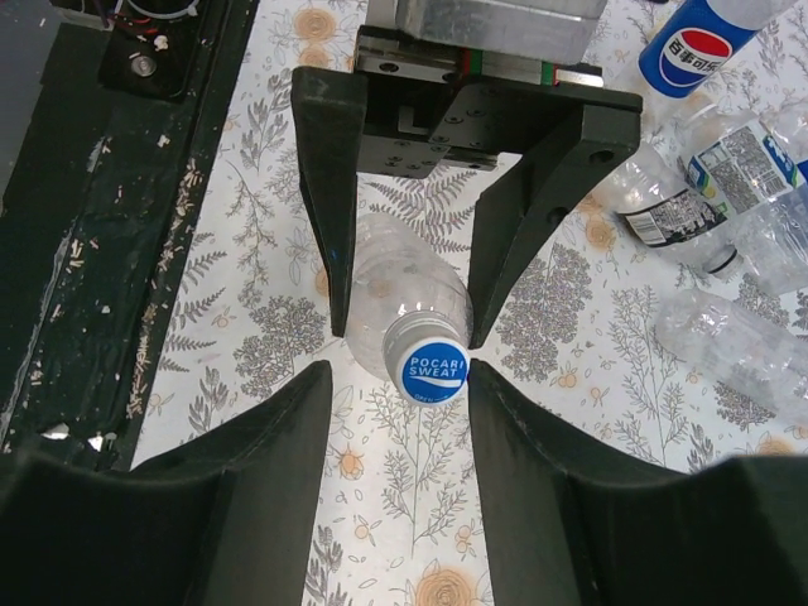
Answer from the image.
**Question:** If the image is cropped to the columns between its left edge and the cap located at [427, 359]'s center, is the Pepsi bottle located at [705, 32]'s center inside the crop?
**Answer:** no

**Question:** To stack the Pepsi bottle located at [705, 32] on top of the cap located at [427, 359], which way across the picture must the Pepsi bottle located at [705, 32] be moved, left or right?
**Answer:** left

**Question:** If a photographer sorted just the Pepsi bottle located at [705, 32] and the cap located at [427, 359] into near and far layers, would the Pepsi bottle located at [705, 32] go in the background or the foreground?
**Answer:** the background

**Question:** If the two were slid sideways, each keeping its distance from the camera, until they overlapped in the picture, which of the Pepsi bottle located at [705, 32] or the cap located at [427, 359] would be partly hidden?
**Answer:** the Pepsi bottle

